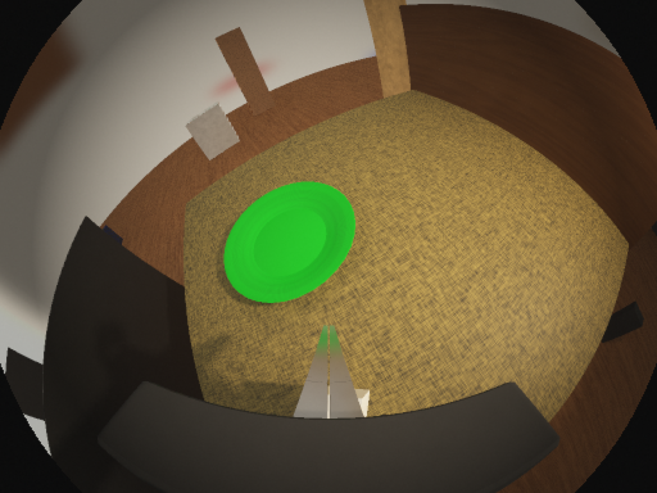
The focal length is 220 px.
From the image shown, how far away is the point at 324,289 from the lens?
0.899ft

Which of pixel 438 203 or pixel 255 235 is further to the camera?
pixel 255 235

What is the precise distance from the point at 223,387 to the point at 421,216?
371mm

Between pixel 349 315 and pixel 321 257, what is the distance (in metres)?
0.088

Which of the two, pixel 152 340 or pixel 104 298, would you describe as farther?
pixel 152 340

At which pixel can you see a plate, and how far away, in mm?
(289, 242), 326 mm

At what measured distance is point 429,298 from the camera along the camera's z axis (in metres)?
0.231

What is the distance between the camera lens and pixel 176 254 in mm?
1452

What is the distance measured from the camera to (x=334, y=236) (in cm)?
30.2

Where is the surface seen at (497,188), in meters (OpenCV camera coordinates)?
(0.287, -0.099, 0.281)

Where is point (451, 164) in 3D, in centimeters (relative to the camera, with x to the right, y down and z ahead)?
(22.4, -14.9, 33.3)

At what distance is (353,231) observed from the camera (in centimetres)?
28.0

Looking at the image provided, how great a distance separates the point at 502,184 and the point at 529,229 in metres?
0.098

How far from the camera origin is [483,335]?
18.8cm

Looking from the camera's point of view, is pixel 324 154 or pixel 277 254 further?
pixel 324 154

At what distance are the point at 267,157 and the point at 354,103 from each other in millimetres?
2111

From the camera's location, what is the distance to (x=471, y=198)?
28.5 centimetres

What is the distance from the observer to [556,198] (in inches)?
9.16
